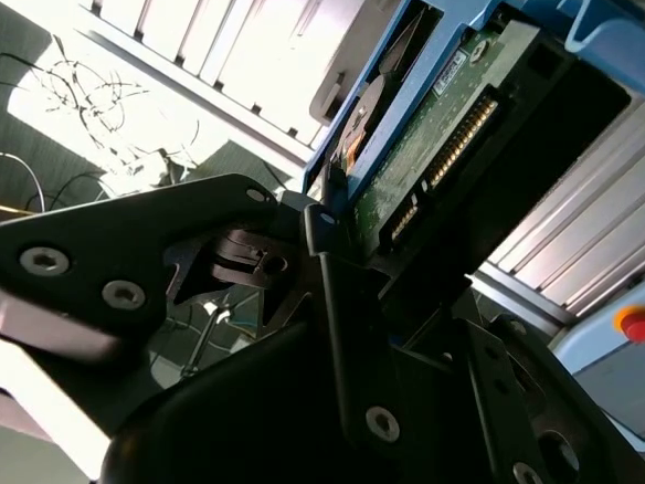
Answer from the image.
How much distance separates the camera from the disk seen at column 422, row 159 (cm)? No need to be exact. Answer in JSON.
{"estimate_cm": 11}
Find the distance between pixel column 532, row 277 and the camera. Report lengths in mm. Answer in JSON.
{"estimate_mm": 476}
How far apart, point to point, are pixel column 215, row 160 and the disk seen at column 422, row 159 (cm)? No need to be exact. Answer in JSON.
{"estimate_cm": 132}
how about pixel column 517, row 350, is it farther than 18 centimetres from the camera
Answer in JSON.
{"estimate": false}
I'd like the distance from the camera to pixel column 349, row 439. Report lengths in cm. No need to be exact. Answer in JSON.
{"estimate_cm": 6}
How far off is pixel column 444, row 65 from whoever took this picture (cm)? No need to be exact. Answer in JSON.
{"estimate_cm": 13}
